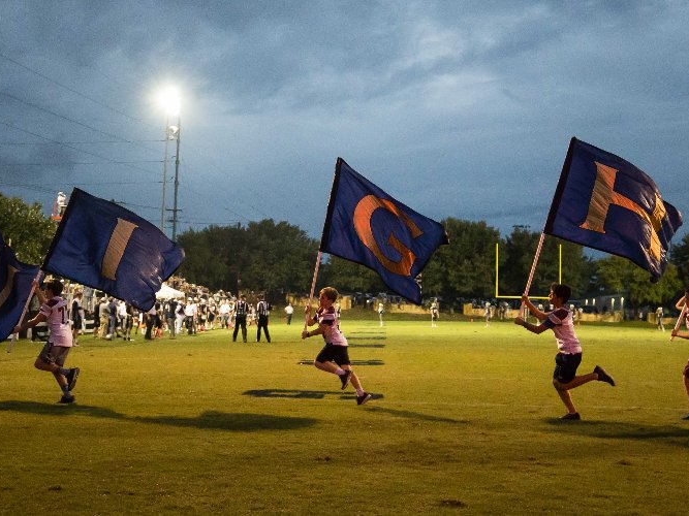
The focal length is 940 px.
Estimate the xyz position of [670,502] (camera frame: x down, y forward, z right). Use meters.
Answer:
(1.93, 7.60, 2.57)

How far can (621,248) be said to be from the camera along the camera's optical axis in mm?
13767

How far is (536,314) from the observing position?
12483 mm

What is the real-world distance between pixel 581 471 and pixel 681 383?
12.5 metres

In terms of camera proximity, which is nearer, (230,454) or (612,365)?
(230,454)

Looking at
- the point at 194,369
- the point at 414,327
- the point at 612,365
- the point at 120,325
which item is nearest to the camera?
the point at 194,369

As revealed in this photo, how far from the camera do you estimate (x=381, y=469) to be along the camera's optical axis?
8966 mm

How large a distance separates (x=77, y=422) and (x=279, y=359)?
1531 centimetres

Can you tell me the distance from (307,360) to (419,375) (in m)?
6.09

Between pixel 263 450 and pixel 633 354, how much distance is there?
27.4 metres

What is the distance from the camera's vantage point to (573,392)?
17323 mm

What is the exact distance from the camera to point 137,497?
738cm

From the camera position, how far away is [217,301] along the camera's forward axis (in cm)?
7565

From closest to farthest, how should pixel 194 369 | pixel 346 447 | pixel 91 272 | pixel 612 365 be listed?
pixel 346 447, pixel 91 272, pixel 194 369, pixel 612 365

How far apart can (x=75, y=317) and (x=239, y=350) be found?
8966 millimetres

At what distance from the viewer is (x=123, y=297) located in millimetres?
14801

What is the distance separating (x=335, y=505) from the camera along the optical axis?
7.24 m

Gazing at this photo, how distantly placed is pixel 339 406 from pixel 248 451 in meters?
4.86

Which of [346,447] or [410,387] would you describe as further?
[410,387]

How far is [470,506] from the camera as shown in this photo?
7296mm

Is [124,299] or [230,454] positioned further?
[124,299]

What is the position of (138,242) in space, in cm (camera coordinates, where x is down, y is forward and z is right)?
(-26, 1546, -342)

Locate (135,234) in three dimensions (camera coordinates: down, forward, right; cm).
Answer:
(-38, 1542, -346)
